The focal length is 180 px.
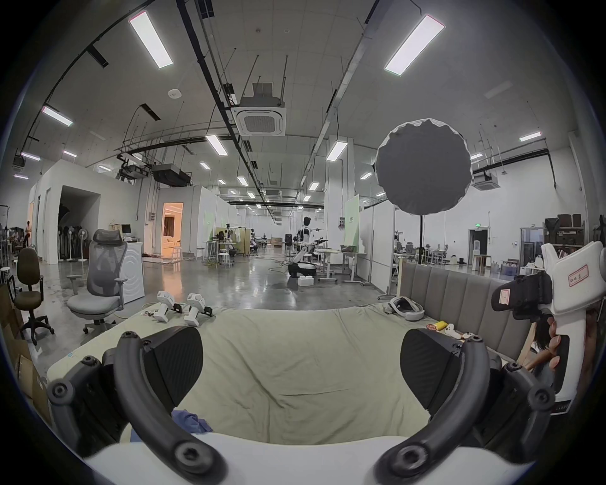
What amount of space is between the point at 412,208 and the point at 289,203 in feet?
23.36

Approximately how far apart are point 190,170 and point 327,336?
8.53m

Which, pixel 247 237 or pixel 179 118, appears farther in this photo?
pixel 247 237

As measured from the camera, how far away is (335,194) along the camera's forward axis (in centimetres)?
662.7

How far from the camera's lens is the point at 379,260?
3.43 m

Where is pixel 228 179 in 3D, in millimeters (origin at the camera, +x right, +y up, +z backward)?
(-3535, 3065, -7757)

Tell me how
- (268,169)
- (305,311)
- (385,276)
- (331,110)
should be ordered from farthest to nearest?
(268,169)
(331,110)
(385,276)
(305,311)

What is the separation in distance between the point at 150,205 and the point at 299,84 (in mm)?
7141

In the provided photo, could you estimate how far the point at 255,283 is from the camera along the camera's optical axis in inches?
152.47

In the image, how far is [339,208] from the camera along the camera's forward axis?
21.634 ft

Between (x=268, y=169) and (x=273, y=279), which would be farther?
(x=268, y=169)

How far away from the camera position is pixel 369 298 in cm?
300.1

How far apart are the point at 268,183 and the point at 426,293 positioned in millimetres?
8694

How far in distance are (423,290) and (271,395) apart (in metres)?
1.18

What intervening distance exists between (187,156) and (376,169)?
8128 millimetres

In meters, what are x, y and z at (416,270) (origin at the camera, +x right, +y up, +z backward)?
(0.868, -0.210, -1.188)

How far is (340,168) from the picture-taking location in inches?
260.72

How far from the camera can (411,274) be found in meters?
1.24

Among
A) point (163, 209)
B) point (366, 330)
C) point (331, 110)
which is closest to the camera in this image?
point (366, 330)

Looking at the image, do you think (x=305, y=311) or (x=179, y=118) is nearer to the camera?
(x=305, y=311)

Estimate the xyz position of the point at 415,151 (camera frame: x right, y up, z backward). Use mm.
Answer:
(838, 690, -1055)

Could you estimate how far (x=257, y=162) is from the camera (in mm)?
8208

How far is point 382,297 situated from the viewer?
2.94 metres
